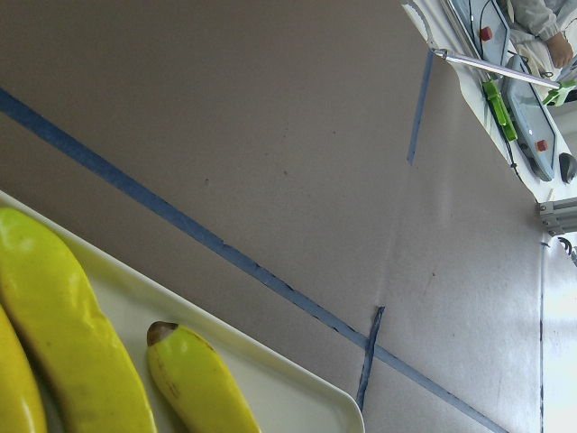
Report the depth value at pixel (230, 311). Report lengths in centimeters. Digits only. 26.2
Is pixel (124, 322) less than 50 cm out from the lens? yes
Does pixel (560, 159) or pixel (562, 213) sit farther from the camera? pixel (560, 159)
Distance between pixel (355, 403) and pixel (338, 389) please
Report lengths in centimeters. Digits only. 2.1
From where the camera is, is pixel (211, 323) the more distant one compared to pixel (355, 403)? no
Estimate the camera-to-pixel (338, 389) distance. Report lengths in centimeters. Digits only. 29.9
